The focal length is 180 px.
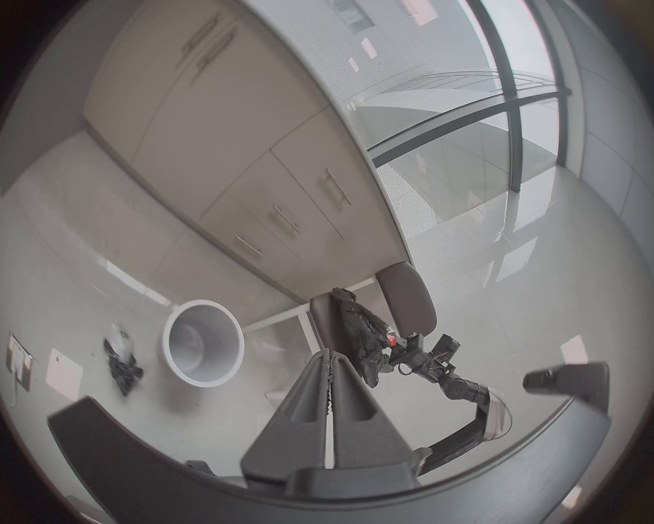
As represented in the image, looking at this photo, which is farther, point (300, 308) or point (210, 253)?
point (210, 253)

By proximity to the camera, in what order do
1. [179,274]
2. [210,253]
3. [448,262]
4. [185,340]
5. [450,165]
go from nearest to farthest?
1. [185,340]
2. [179,274]
3. [210,253]
4. [450,165]
5. [448,262]

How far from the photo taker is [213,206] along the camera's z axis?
0.583 metres

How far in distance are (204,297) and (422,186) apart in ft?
4.719

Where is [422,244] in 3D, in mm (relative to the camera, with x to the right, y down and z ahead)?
(821, -150, 1390)

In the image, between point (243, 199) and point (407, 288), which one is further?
point (407, 288)

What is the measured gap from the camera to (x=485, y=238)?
3.518 ft

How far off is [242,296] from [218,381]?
1.688 ft

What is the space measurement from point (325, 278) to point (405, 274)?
408 mm

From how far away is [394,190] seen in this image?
42.84 inches

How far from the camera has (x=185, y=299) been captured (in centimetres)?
57.3

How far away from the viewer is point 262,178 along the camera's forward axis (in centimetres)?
52.9

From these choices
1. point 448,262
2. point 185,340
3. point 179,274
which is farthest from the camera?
point 448,262

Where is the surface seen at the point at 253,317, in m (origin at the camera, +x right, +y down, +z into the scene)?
(-0.370, 0.280, 0.842)

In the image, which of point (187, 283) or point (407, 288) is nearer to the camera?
point (187, 283)

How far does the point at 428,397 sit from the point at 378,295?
2.356ft

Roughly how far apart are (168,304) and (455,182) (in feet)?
5.738

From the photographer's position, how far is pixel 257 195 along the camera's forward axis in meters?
0.572

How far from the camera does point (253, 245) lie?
744 millimetres

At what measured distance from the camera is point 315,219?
66.4 cm

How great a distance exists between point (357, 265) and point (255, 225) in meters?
0.506

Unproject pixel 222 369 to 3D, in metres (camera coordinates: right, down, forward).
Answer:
(-0.305, 0.315, 0.422)

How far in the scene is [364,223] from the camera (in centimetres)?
68.5
